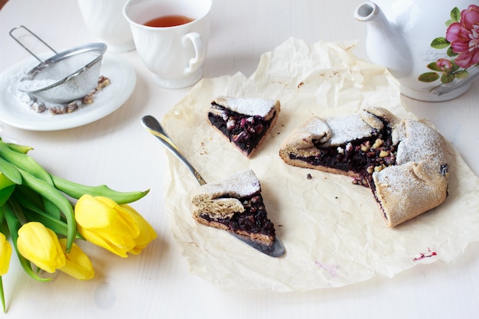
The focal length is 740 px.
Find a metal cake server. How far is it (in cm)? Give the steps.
Location: (178, 154)
Endpoints: (143, 117), (275, 256)
Size in the image = √((275 − 143)² + (256 − 117)²) = 192 px
Actual size ≈ 23.5 cm
Depth = focal length × actual size / size in the image = 740 × 23.5 / 192 = 90.6 cm
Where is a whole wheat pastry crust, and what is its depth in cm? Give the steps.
Location: (377, 158)
Endpoints: (291, 132), (446, 181)
Size in the image = √((446 − 291)² + (181 − 132)²) = 163 px
Actual size ≈ 19.5 cm
Depth = focal length × actual size / size in the image = 740 × 19.5 / 163 = 88.5 cm
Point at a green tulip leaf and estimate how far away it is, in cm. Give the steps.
Location: (96, 191)
Endpoints: (54, 184), (143, 196)
Size in the image = √((143 − 54)² + (196 − 184)²) = 90 px
Actual size ≈ 9.5 cm
Depth = focal length × actual size / size in the image = 740 × 9.5 / 90 = 78.1 cm
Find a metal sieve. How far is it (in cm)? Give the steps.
Location: (63, 73)
Endpoints: (19, 83), (100, 64)
Size in the image = √((100 − 19)² + (83 − 64)²) = 83 px
Actual size ≈ 10.9 cm
Depth = focal length × actual size / size in the image = 740 × 10.9 / 83 = 97.2 cm
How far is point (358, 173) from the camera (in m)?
0.901
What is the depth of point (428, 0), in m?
0.867
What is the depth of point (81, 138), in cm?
95.5
